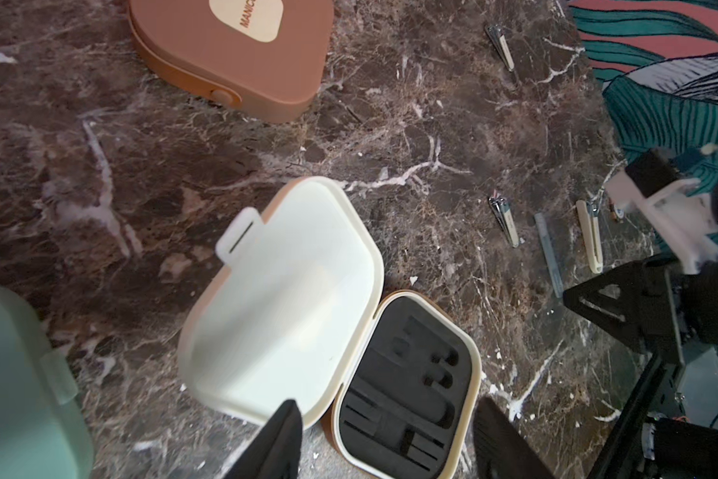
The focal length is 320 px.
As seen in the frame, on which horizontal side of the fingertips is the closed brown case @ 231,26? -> left
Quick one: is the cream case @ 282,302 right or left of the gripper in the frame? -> left
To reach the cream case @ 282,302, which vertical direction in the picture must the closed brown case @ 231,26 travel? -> down
